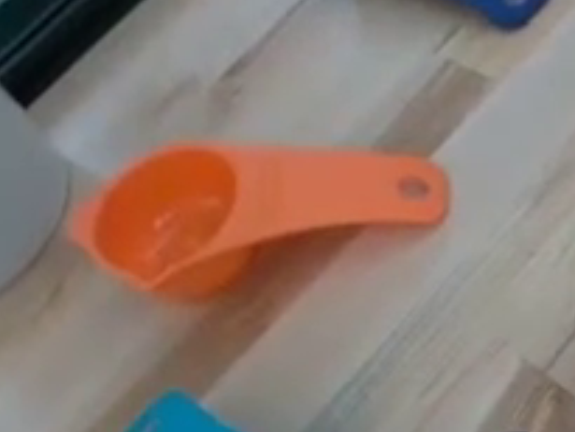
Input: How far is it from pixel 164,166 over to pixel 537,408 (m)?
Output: 0.177
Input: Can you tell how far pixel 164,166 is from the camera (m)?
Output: 0.371
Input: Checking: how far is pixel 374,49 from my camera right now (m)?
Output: 0.400
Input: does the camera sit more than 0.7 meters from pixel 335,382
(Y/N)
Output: N.
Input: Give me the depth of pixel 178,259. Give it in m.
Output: 0.365
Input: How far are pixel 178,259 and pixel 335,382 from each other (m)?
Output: 0.089
